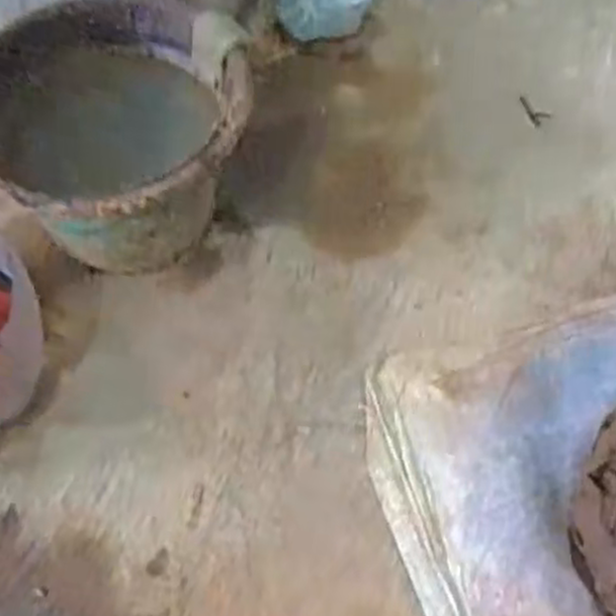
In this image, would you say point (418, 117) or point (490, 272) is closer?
point (490, 272)

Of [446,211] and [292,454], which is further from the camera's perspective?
[446,211]

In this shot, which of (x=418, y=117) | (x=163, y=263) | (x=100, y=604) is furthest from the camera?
(x=418, y=117)

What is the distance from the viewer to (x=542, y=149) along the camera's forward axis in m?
0.845

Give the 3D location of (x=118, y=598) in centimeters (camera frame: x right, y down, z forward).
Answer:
(-14.9, 22.8, 59.7)

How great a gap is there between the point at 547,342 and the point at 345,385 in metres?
0.187

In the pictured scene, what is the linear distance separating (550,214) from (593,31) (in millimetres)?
265

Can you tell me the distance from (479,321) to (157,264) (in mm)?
302

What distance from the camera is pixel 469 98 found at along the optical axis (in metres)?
0.887

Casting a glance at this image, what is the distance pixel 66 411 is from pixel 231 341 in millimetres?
159

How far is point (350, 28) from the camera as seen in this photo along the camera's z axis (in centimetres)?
90.6

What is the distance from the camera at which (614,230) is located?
79.1cm

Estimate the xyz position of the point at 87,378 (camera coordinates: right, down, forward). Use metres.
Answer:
(-0.199, 0.064, 0.697)

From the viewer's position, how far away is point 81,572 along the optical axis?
605 mm

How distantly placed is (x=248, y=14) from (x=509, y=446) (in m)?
0.581

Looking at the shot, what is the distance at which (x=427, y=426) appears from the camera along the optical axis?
2.204 ft

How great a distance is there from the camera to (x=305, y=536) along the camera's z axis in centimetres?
62.8

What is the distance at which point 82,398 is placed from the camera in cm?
68.4

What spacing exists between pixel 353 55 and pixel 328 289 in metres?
0.320

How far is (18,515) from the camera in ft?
2.059

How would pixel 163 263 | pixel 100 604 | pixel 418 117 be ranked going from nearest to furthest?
pixel 100 604 < pixel 163 263 < pixel 418 117

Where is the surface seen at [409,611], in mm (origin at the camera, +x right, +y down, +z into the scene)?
(79, 235, 592)

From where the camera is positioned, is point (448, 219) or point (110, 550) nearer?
point (110, 550)
